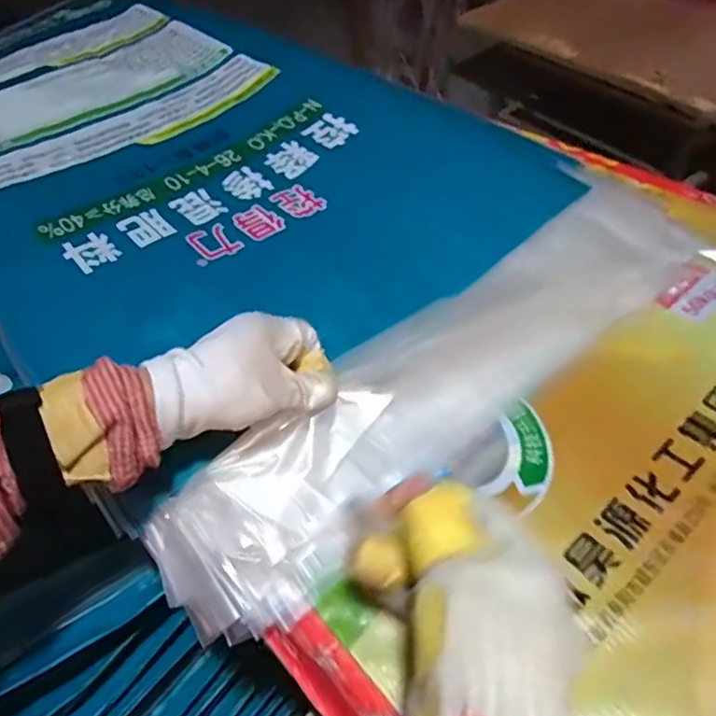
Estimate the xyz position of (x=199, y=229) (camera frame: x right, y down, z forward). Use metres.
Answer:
(-0.150, -0.122, 0.532)

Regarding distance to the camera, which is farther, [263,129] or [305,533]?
[263,129]

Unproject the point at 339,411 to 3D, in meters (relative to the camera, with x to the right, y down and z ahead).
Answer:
(-0.016, 0.033, 0.399)

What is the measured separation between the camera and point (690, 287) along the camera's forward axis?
51.2cm

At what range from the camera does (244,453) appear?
38.8 cm

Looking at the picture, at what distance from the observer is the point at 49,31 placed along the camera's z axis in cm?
83.3

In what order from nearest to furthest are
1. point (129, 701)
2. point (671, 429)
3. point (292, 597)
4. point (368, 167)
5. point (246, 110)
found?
point (292, 597), point (671, 429), point (129, 701), point (368, 167), point (246, 110)

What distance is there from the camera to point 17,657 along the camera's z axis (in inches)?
15.58

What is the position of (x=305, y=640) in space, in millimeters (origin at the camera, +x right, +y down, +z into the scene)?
(-34, 160, 359)

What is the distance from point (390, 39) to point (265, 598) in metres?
1.935

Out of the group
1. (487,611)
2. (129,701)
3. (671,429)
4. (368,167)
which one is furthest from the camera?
(368,167)

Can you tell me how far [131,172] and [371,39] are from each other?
1.617 metres

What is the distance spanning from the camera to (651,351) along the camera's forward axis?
46.6cm

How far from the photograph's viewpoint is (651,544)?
0.385 meters

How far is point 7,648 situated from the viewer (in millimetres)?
388

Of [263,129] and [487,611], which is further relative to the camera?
[263,129]

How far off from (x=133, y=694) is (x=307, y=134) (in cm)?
54.2

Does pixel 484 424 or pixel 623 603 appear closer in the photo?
pixel 623 603

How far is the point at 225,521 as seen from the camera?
0.371 meters

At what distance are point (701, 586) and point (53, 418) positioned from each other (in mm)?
357

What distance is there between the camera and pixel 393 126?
606mm

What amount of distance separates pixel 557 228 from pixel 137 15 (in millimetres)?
736

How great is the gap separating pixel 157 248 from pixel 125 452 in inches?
10.04
